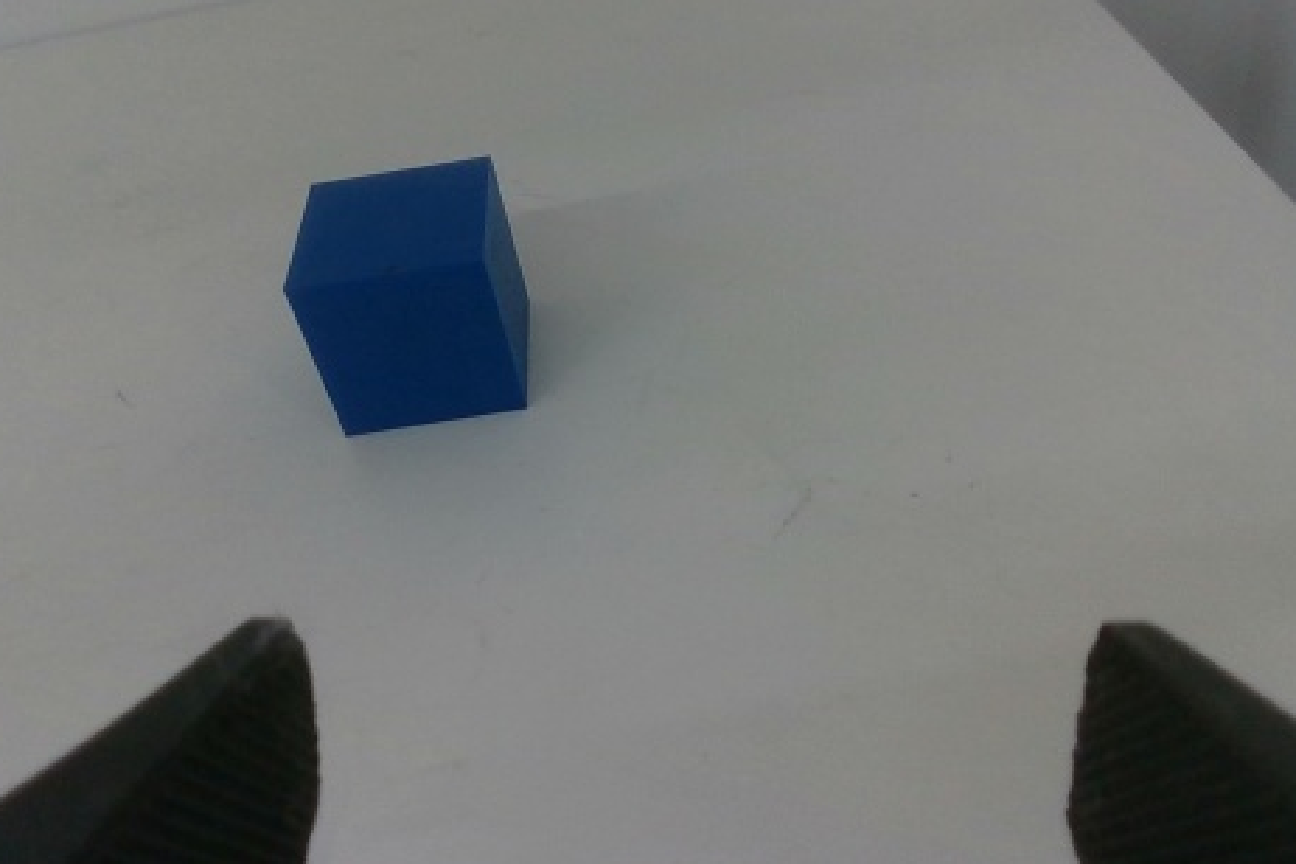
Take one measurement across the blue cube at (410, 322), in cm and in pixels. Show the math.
Actual size ≈ 6.7 cm
Endpoints: (387, 174), (426, 421)
Size in pixels = √((426 − 387)² + (421 − 174)²) = 250 px
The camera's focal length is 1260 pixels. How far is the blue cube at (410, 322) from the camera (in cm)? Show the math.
Depth = focal length × actual size ÷ size in pixels = 1260 × 6.7 ÷ 250 = 33.8 cm
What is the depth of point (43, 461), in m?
0.359
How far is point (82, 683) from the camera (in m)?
0.293
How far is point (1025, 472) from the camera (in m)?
0.297
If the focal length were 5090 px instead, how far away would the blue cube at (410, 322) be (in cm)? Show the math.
Depth = focal length × actual size ÷ size in pixels = 5090 × 6.7 ÷ 250 = 136.4 cm
